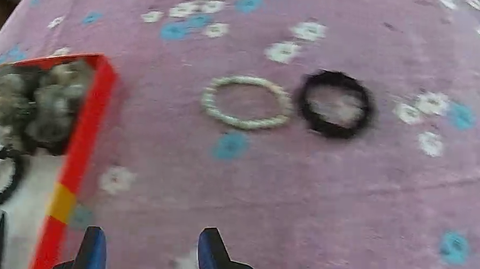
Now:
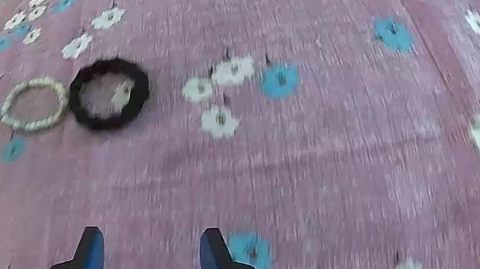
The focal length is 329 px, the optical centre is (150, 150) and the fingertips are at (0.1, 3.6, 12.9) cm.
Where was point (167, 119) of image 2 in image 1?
[391, 135]
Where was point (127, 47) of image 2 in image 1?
[339, 63]
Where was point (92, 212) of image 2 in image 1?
[337, 214]
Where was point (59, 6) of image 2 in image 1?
[241, 5]
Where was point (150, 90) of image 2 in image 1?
[371, 108]
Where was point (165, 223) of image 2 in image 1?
[404, 226]
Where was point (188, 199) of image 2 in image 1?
[415, 205]
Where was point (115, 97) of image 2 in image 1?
[341, 109]
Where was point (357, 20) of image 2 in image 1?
out of view
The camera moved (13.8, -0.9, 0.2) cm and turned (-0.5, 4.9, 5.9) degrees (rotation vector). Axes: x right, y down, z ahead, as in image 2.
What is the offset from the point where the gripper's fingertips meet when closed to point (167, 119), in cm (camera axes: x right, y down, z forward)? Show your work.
Match in image 1: (391, 135)
Lens distortion: too large to triangulate
Depth by eye ≈ 19.1 cm
Right of the camera = (x − centre x) × depth / focal length = (167 − 150) × 19.1 / 329 = 1.0 cm
Down from the camera = (y − centre y) × depth / focal length = (119 − 150) × 19.1 / 329 = -1.8 cm
From the fingertips = (right, down, depth) − fingertips = (1.0, -1.8, 19.1) − (0.1, 3.6, 12.9) = (0.9, -5.4, 6.2) cm
Between the fingers? no
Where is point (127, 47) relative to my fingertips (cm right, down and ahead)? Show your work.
Match in image 1: (339, 63)
Lens distortion: too large to triangulate
Depth by eye ≈ 22.9 cm
Right of the camera ≈ -1.7 cm
Down from the camera ≈ -7.5 cm
From the fingertips = (right, down, depth) − fingertips = (-1.7, -7.5, 22.9) − (0.1, 3.6, 12.9) = (-1.8, -11.1, 10.0) cm
Between the fingers? no
